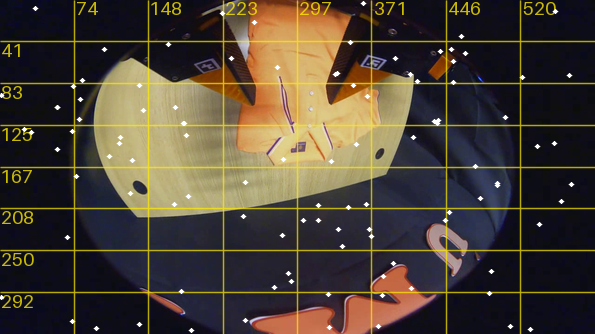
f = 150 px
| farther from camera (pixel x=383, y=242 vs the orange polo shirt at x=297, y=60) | Pixel x=383, y=242. |
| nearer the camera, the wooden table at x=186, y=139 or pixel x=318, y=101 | The wooden table at x=186, y=139. |
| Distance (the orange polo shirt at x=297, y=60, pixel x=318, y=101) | 11.8cm. |
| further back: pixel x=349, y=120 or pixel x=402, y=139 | Pixel x=402, y=139. |
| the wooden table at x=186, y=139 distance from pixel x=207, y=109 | 8.7cm. |
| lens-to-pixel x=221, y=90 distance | 10.4cm. |
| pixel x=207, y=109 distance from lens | 23.7cm. |
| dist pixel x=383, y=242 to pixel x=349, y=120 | 38.3cm. |
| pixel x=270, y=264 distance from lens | 24.0cm. |
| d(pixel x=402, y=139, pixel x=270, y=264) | 89.0cm. |
